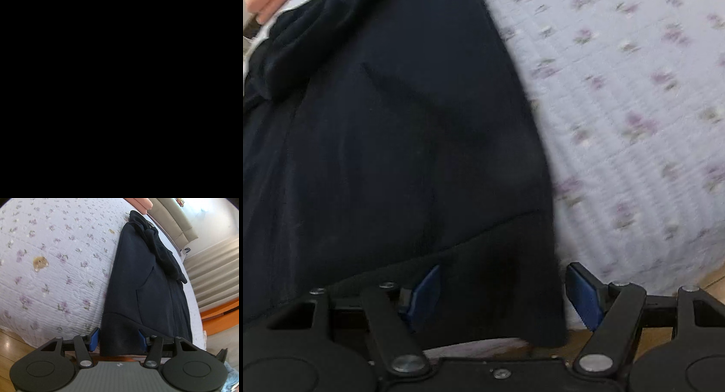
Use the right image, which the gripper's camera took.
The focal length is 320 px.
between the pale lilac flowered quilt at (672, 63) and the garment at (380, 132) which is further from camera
The garment.
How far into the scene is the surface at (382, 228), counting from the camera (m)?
Around 0.198 meters.
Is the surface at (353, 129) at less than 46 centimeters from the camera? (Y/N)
Y.
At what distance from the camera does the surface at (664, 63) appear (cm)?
Around 16.0 centimeters.
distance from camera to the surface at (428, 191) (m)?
Around 0.196 meters.
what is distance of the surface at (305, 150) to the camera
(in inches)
Around 11.1 inches.
